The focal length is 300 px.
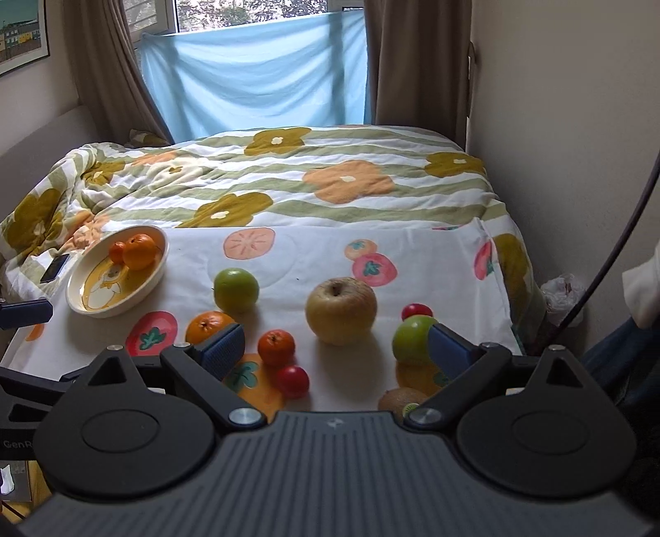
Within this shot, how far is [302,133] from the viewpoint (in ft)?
4.096

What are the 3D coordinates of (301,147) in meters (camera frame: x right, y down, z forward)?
(-0.125, -0.418, 1.158)

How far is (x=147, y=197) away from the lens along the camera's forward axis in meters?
0.995

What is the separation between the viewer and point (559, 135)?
2.202 feet

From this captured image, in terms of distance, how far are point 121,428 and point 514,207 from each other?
4.018 ft

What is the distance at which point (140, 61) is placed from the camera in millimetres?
1268

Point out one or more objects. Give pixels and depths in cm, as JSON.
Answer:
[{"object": "kiwi", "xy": [402, 400], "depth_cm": 23.3}, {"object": "yellow apple", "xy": [340, 311], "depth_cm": 28.4}, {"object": "green apple", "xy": [235, 290], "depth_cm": 33.1}, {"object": "white bowl", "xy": [78, 289], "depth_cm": 36.3}]

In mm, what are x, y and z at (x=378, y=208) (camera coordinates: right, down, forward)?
(125, -126, 840)

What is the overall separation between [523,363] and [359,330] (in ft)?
0.717

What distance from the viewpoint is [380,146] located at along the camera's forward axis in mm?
1130

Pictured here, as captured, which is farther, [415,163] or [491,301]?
[415,163]

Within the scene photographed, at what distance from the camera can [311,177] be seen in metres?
0.971

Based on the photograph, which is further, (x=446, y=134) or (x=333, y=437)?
(x=446, y=134)

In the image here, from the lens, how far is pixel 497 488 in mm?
34

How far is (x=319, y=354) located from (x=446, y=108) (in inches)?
57.14

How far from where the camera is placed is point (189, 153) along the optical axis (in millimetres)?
1209

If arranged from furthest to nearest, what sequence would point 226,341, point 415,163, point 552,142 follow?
point 415,163, point 552,142, point 226,341

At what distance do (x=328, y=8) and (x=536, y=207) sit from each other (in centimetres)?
134.3
